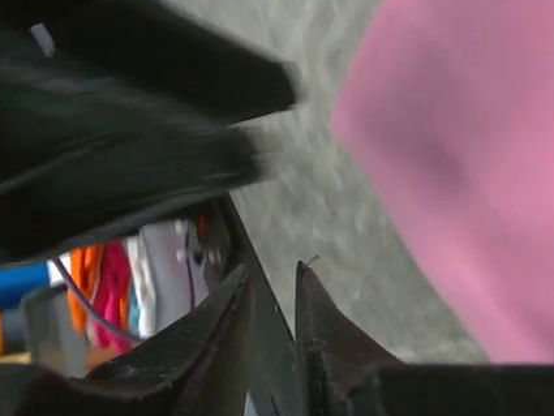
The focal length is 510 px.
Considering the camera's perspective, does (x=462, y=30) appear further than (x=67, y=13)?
Yes

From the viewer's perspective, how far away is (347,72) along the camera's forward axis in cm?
27.6

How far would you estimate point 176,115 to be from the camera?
0.447 feet

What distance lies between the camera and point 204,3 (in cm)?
47.3

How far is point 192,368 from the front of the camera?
0.07 meters

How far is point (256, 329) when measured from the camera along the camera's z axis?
44.3 centimetres

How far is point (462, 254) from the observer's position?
204 millimetres

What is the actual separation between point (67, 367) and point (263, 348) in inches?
35.69

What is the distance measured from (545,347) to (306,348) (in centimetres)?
12.5

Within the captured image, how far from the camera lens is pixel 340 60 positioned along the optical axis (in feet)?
0.92

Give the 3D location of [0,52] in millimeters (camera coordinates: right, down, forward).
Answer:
(-67, -37, 125)

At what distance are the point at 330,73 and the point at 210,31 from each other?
5.60 inches

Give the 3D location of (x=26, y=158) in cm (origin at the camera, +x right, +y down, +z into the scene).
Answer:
(-7.0, -1.4, 14.4)

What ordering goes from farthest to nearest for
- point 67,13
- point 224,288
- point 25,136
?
1. point 67,13
2. point 25,136
3. point 224,288

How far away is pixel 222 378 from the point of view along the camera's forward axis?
8.3 cm

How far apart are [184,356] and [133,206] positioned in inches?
3.07

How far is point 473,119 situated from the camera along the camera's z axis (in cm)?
19.5

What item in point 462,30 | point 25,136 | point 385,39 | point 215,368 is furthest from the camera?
point 385,39

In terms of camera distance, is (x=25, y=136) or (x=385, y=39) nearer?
(x=25, y=136)

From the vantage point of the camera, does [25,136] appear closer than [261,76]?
Yes

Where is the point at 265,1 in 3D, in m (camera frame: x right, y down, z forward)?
(-0.008, -0.143, 0.357)

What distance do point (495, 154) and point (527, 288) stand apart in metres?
0.05

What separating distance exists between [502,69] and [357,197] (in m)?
0.12
